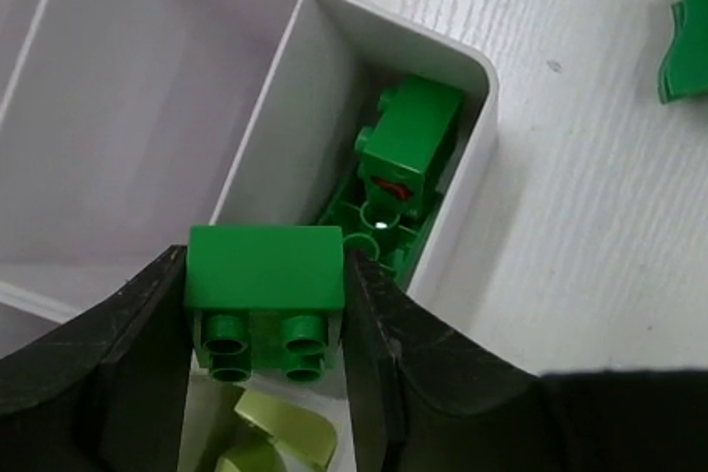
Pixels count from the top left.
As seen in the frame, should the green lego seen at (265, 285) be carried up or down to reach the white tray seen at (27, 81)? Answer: up
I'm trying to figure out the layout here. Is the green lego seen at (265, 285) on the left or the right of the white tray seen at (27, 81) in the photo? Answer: right
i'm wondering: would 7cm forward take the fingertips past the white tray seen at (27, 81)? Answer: yes
